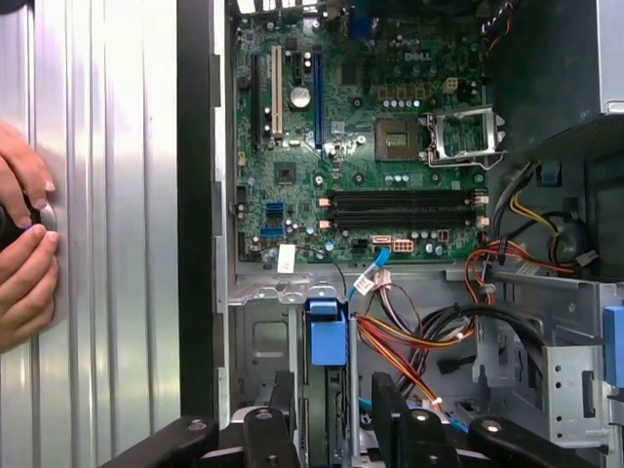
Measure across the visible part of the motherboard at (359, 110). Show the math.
Real span ≈ 22.7 cm
Edges: (359, 26), (360, 258)
Apparent span = √((360 - 359)² + (258 - 26)²) = 232 px
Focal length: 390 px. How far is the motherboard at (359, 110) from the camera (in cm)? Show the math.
Distance = focal length × real span / apparent span = 390 × 22.7 / 232 = 38.2 cm
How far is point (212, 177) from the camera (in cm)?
22.3
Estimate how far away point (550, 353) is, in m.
0.230
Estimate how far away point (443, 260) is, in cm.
38.4
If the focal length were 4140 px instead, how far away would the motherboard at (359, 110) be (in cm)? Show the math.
Distance = focal length × real span / apparent span = 4140 × 22.7 / 232 = 405.1 cm
